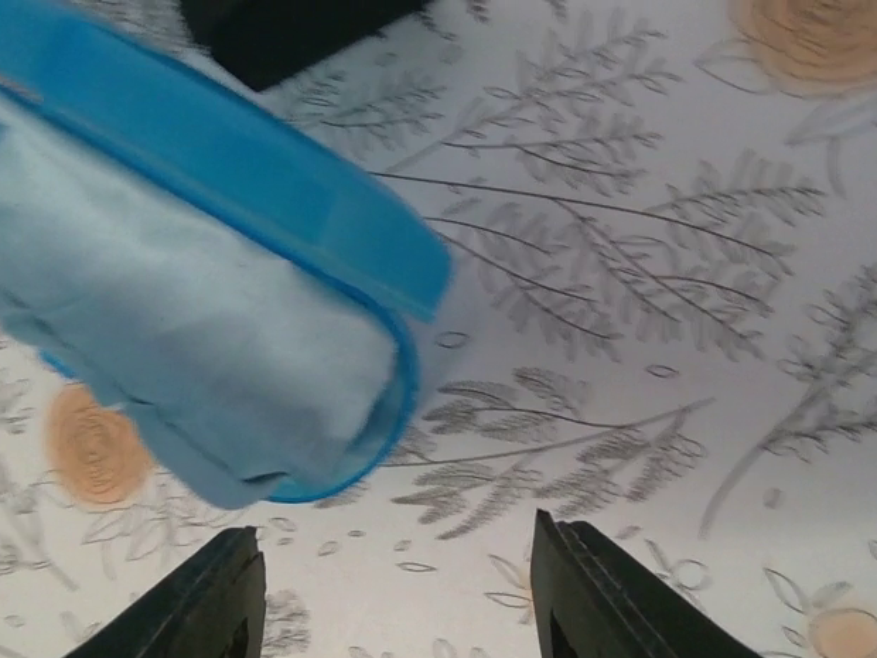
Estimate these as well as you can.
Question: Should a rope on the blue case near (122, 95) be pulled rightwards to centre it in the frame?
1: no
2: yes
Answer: 2

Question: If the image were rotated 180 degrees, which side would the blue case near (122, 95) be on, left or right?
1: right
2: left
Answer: 1

